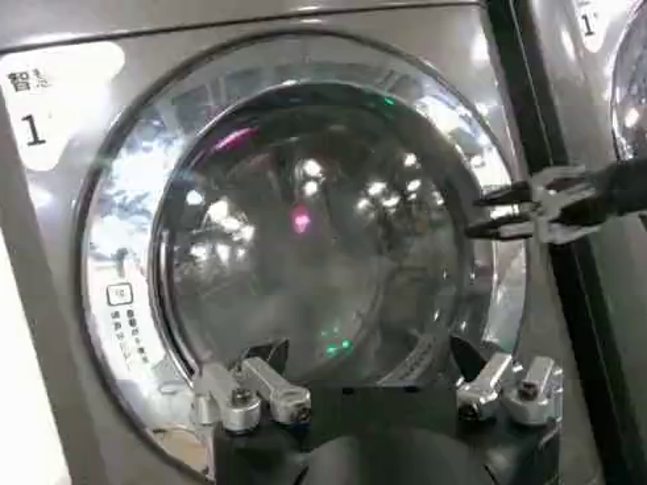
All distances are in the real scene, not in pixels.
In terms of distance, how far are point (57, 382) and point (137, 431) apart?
0.102 metres

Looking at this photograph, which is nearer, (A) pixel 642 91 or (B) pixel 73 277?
(B) pixel 73 277

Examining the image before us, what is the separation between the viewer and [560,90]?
0.630m

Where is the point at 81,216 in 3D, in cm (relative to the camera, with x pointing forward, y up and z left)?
(47.3, 2.7, 25.3)

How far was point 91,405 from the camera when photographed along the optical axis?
47.3 centimetres

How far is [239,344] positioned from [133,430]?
137 millimetres

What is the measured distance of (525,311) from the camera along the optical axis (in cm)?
54.8

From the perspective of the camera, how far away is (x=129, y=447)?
47.2cm

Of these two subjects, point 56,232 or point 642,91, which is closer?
point 56,232

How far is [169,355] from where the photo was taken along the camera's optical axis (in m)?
0.463

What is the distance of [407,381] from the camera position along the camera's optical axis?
1.810ft

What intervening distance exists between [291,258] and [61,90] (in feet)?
0.997

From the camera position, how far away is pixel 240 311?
51.5cm

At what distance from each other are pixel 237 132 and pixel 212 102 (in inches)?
1.63

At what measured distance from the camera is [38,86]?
47.6cm

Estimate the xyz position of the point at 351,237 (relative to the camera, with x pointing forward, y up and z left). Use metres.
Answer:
(0.558, 0.006, -0.036)

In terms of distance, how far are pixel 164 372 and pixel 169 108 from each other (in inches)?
11.03

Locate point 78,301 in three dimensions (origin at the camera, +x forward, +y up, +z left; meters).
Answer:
(0.471, -0.061, 0.255)

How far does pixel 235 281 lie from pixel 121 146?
0.616 feet

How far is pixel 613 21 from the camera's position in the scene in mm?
674

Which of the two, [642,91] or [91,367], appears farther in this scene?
[642,91]
